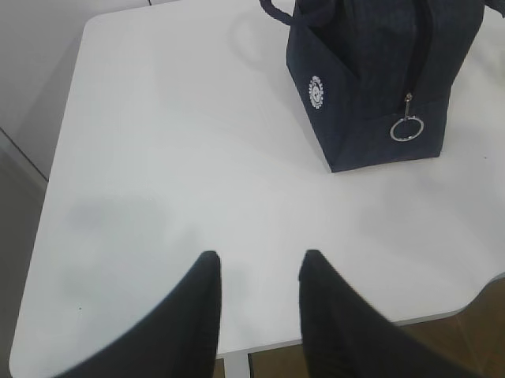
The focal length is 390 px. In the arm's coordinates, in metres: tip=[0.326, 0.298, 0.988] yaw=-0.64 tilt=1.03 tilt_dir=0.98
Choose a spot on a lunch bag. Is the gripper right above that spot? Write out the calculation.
Lunch bag: at (370, 79)
Where the gripper would land: below the image
Gap right in the image ≈ 0.087 m
Gap up in the image ≈ 0.223 m
Image right, in the arm's axes = (cos(yaw), sin(yaw)) = (cos(-0.64), sin(-0.64)) = (0.802, -0.597)
Image up, in the arm's axes = (-sin(yaw), cos(yaw)) = (0.597, 0.802)
Move = gap right × image right + gap up × image up = 0.087 × (0.802, -0.597) + 0.223 × (0.597, 0.802) = (0.203, 0.127) m
New position = tip + move = (0.326, 0.298) + (0.203, 0.127) = (0.529, 0.425) m
Distance to move = √(0.203² + 0.127²) = 0.239 m
Lined up (within 0.02 m)? 0.239 ≥ 0.02, so no
